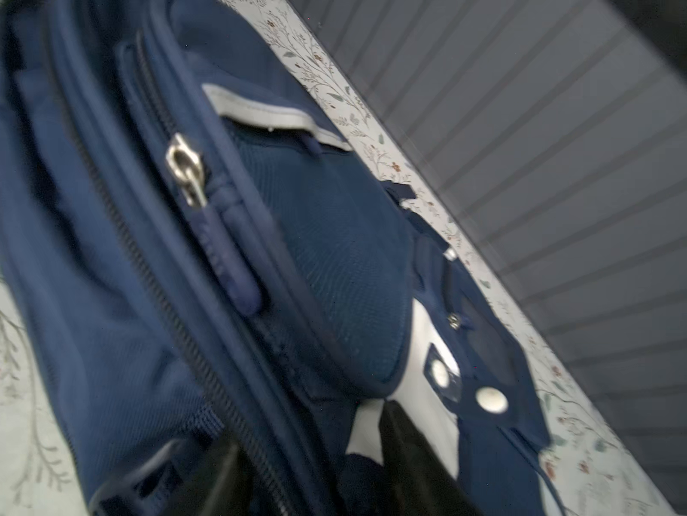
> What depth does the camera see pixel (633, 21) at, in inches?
approx. 13.3in
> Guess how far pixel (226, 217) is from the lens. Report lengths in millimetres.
approx. 77mm
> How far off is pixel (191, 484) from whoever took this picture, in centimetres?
approx. 6.0cm
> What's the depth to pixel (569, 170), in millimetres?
approx. 418mm
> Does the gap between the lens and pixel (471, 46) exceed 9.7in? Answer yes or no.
yes
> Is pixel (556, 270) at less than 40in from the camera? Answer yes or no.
yes
